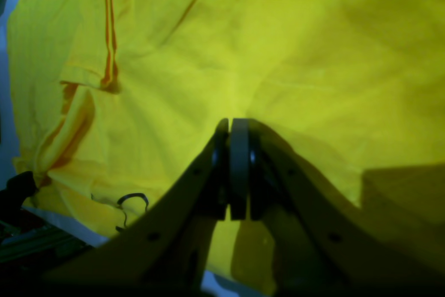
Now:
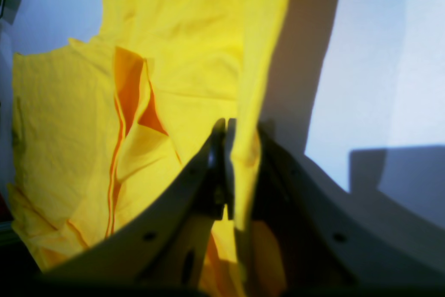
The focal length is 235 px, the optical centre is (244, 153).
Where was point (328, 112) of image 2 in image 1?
out of view
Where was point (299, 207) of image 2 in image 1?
on the gripper
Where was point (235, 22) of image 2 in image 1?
out of view
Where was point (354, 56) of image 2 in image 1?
out of view
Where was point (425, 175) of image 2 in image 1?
out of view
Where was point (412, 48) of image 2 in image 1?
out of view
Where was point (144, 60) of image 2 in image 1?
out of view
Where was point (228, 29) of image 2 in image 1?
out of view
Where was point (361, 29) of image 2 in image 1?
out of view
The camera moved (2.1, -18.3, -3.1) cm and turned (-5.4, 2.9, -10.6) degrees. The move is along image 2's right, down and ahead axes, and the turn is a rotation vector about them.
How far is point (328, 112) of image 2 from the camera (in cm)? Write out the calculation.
In image 1: out of view, so can't triangulate
Depth ≈ 11.0 cm
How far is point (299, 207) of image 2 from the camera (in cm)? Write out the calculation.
In image 1: it moves with the camera, so can't triangulate
Depth ≈ 6.9 cm
